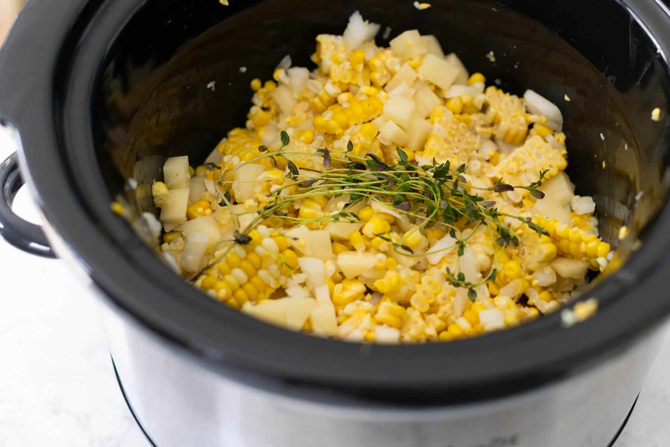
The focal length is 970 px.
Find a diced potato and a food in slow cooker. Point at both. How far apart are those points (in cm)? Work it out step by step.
Diced potato: pixel (283, 311), depth ≈ 41.3 cm
Food in slow cooker: pixel (384, 200), depth ≈ 46.9 cm
Offset across the image ≈ 6.7 cm
Depth offset = 46.9 - 41.3 = 5.6 cm
Total distance = √(offset across the image² + depth offset²) = √(6.7² + 5.6²) = 8.7 cm
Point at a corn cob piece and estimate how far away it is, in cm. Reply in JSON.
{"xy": [251, 270], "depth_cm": 42.8}
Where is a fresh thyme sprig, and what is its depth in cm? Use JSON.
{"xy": [379, 187], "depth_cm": 46.7}
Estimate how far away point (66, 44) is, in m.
0.40
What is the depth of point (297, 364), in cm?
33.7
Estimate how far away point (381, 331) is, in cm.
42.0
